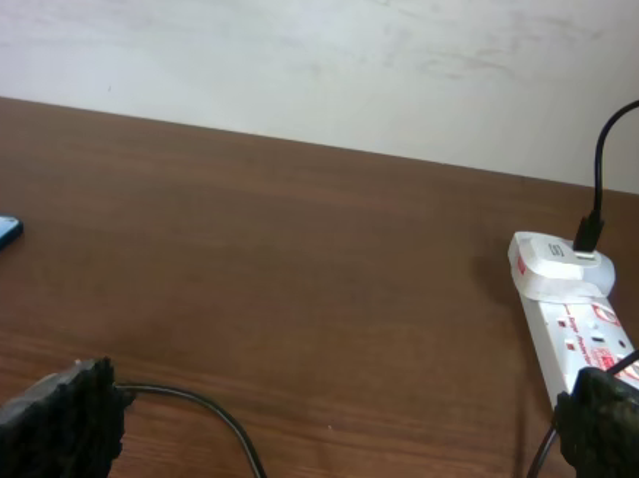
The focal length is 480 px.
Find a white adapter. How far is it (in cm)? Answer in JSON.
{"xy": [563, 280], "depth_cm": 34.6}
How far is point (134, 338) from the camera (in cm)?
31.1
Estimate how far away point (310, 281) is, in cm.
38.4
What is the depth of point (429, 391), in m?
0.305
